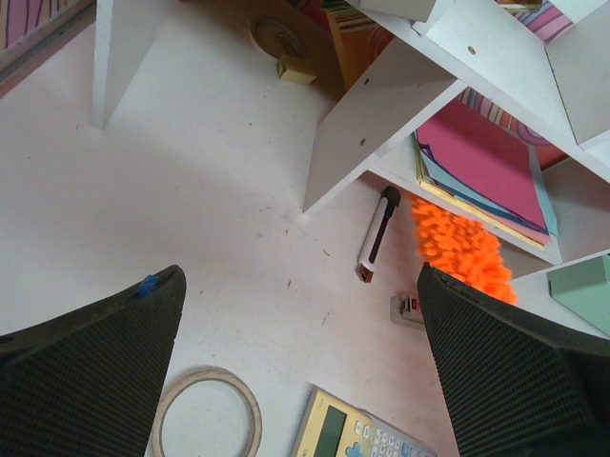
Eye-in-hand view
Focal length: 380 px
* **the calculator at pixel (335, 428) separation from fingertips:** 27.2 centimetres.
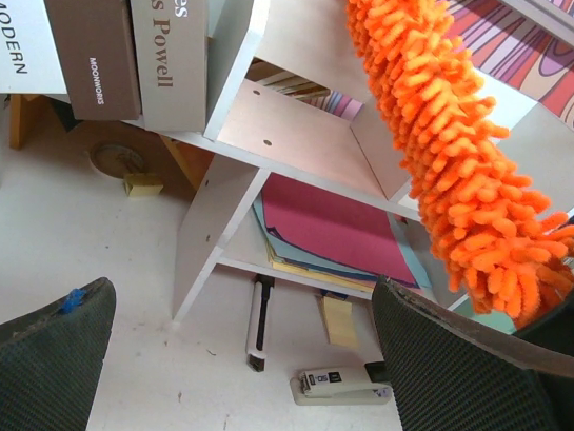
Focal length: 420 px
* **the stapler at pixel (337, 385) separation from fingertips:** 38.2 centimetres.
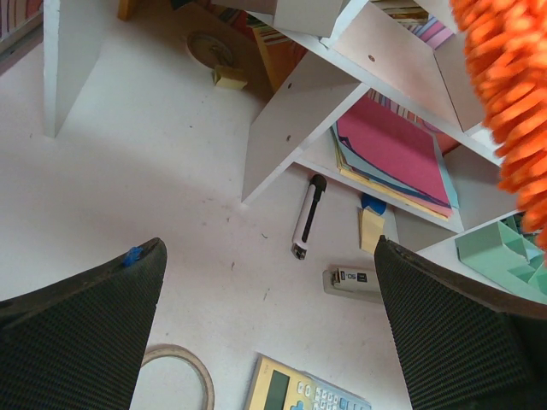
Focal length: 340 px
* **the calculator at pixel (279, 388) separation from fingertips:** 27.9 centimetres.
